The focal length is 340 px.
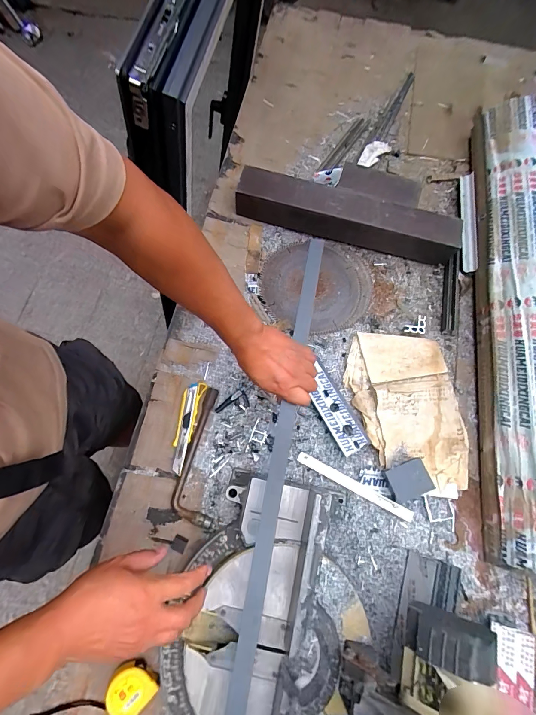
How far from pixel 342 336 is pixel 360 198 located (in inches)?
12.69

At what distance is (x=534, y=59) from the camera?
1.01 metres

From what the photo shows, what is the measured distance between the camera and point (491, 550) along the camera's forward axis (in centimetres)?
61.4

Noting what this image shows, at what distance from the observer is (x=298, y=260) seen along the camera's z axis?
2.674 feet

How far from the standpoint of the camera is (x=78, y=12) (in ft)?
6.40

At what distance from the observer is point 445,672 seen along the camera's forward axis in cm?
41.1

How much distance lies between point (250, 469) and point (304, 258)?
0.50 meters

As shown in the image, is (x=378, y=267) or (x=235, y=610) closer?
(x=235, y=610)

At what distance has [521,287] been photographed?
0.71 m

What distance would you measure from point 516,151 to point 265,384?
2.818 feet

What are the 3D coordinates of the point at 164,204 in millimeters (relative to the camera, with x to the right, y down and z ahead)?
(-108, -160, 353)

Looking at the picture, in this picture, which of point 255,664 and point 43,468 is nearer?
point 43,468

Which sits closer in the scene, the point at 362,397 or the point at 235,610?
the point at 235,610

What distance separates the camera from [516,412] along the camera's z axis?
635mm

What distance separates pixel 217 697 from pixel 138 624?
0.24m

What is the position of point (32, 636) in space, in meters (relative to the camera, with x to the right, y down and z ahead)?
(-0.229, 0.272, 0.332)

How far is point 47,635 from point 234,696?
1.065 ft

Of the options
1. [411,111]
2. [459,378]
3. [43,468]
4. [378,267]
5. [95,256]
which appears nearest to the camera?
[43,468]

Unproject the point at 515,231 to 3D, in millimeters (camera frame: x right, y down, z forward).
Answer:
(545, -278, 743)

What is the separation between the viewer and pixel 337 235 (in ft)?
2.65

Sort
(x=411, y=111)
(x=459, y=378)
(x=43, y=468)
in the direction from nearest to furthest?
(x=43, y=468), (x=459, y=378), (x=411, y=111)

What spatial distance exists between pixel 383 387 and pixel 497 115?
78.7 cm

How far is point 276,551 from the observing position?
1.829 ft
